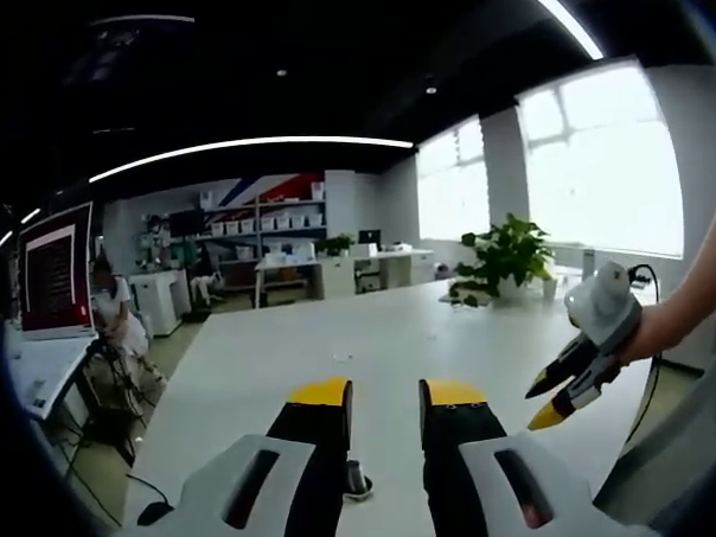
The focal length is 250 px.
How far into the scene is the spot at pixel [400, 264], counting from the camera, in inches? around 155.0 inches
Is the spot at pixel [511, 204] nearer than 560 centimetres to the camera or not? yep
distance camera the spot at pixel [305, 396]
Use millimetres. around 95 millimetres
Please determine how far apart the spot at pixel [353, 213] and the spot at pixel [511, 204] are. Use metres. around 4.142 metres
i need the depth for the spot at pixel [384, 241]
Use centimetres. around 627.6 centimetres
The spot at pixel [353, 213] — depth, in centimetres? around 609.8 centimetres
